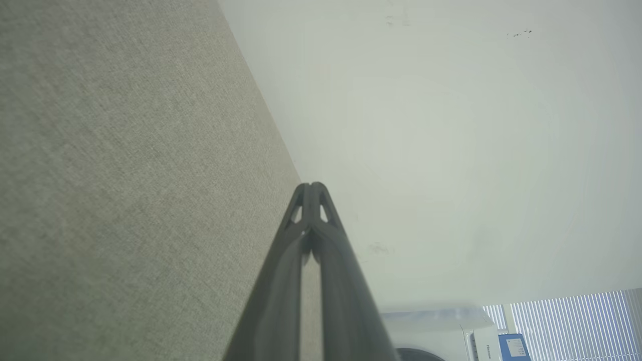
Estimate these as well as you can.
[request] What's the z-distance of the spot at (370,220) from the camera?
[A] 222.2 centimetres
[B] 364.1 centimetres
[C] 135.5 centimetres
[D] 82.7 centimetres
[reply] D
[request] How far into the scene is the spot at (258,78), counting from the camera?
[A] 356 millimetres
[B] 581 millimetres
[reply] B
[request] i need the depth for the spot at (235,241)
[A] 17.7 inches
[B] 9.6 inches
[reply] B
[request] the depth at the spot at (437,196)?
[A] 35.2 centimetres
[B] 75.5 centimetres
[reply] B
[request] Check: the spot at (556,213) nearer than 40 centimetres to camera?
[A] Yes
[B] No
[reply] B
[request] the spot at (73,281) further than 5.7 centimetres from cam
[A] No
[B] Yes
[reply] B
